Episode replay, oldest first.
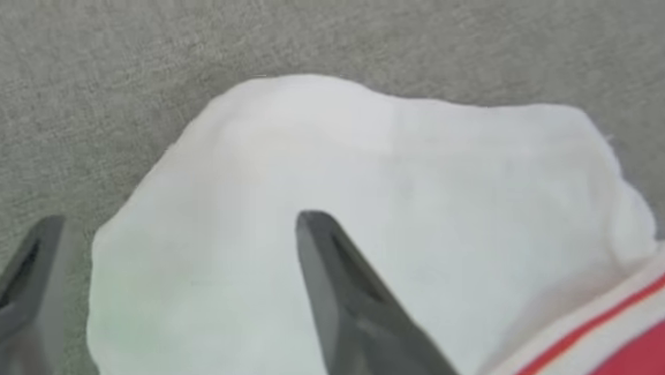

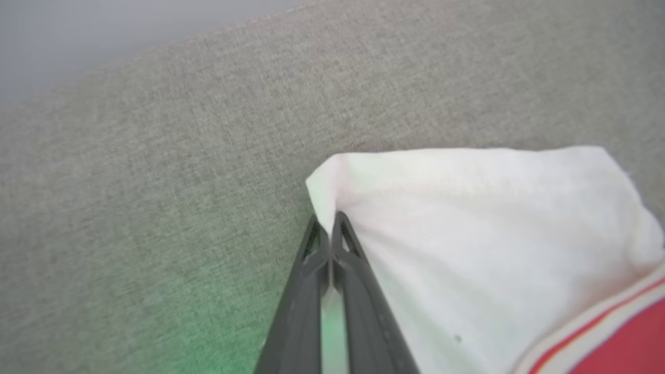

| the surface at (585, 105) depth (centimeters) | 13.4 |
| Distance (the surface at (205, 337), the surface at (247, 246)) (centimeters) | 4.2 |
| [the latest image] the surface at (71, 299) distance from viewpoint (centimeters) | 10.6 |
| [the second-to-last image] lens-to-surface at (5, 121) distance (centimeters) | 16.5 |
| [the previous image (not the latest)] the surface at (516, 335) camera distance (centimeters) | 20.0 |
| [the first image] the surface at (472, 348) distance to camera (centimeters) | 19.7 |
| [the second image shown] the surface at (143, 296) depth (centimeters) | 10.8 |
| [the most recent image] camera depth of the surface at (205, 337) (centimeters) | 10.7 |
